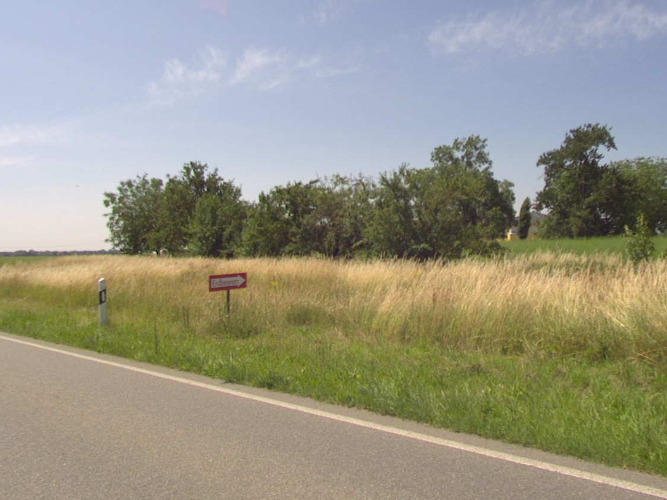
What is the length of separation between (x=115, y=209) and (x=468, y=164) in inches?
1646

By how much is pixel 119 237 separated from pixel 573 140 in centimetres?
4384

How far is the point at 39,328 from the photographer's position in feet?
38.7

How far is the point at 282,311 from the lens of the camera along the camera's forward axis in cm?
1393

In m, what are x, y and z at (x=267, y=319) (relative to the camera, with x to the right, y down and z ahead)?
(-1.28, 1.31, 11.58)

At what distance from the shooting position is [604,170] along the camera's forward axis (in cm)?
5937

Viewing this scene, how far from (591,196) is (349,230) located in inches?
1642

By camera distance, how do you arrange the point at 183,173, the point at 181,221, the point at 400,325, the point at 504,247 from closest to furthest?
1. the point at 400,325
2. the point at 504,247
3. the point at 181,221
4. the point at 183,173

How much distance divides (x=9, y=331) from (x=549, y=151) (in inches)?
2212

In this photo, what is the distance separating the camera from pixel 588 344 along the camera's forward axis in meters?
7.67

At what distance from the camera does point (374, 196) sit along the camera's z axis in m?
24.2

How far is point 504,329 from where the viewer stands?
853cm

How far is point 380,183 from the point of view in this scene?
21.9 metres

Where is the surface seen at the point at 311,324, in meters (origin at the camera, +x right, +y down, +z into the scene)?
(-0.47, 1.59, 13.12)

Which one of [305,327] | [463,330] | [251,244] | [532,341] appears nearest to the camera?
[532,341]

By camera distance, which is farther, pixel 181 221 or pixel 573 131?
pixel 573 131

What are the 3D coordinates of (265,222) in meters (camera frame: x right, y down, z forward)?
(-3.61, -1.43, 32.16)

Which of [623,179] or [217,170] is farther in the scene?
[623,179]

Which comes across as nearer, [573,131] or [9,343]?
[9,343]

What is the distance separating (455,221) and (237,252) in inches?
723

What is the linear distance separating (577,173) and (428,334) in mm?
53794

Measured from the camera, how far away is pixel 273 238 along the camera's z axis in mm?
32132

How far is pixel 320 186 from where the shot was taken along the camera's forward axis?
98.1ft
